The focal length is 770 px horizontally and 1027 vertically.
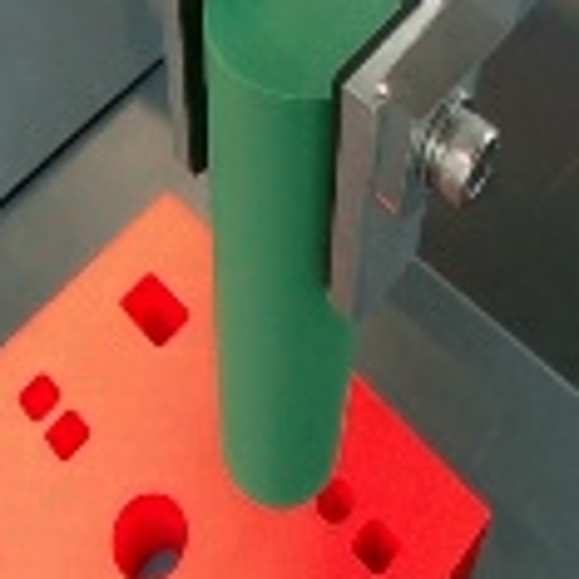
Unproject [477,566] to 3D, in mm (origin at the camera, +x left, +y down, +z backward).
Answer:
(-96, 107, -394)

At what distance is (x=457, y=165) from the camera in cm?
11.1

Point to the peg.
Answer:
[289,220]

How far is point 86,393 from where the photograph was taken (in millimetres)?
389

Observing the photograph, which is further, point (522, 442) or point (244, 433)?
point (522, 442)

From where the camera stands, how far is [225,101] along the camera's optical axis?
0.12 metres

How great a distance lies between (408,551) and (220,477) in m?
0.09

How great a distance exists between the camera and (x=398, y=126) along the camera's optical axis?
0.359 feet

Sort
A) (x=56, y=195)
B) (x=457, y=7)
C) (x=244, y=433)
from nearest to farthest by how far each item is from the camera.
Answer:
(x=457, y=7)
(x=244, y=433)
(x=56, y=195)

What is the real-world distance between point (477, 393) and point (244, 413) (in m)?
0.30

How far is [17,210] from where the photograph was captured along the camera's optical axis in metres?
0.51

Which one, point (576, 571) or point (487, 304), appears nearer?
point (576, 571)

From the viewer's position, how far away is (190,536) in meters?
0.35

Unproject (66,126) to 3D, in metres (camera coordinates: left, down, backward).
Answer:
(0.155, -0.085, -0.537)

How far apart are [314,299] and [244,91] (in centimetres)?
3.7

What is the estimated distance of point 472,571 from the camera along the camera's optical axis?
388mm

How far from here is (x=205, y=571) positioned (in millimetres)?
343

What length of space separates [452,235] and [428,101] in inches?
14.34
